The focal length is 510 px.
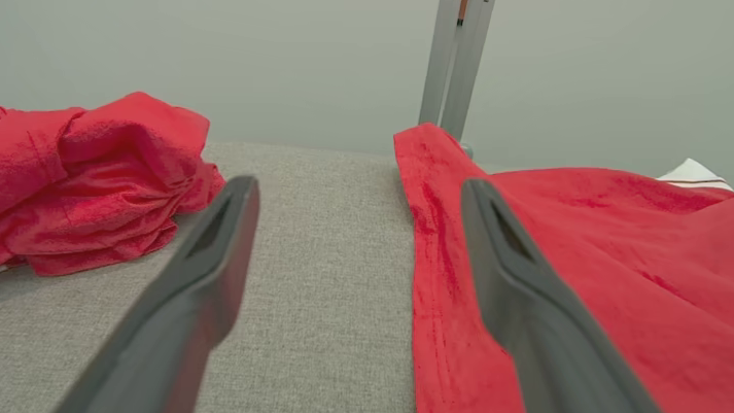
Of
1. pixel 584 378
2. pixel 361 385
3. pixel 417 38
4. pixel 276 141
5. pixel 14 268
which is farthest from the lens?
pixel 276 141

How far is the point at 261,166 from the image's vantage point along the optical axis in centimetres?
43.5

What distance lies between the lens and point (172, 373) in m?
0.07

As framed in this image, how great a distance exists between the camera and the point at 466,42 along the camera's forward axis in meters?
0.74

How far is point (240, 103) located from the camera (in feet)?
2.52

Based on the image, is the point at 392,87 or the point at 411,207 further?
the point at 392,87

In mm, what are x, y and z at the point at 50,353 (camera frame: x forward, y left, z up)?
(254, 162, -76)

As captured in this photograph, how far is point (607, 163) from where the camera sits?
2.840 feet

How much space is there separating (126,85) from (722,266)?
29.63 inches

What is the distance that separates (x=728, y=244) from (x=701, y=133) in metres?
0.57

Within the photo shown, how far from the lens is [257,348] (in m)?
0.27

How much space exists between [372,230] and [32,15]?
0.64m

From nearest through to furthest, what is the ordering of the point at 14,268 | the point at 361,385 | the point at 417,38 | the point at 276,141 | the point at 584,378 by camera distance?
the point at 584,378 → the point at 361,385 → the point at 14,268 → the point at 417,38 → the point at 276,141

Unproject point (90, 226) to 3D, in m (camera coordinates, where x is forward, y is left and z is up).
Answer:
(0.282, 0.159, -0.011)

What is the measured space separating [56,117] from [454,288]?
250 mm

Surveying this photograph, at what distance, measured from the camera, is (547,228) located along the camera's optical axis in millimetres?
331

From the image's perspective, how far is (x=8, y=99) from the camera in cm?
72.9

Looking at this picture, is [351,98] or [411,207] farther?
[351,98]

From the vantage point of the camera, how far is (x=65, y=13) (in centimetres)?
67.4

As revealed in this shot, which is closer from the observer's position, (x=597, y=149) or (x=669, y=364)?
(x=669, y=364)

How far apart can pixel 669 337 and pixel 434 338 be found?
123mm

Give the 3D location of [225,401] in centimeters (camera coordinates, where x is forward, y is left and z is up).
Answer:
(24.4, 6.8, -9.3)

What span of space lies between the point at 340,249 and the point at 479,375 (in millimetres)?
125
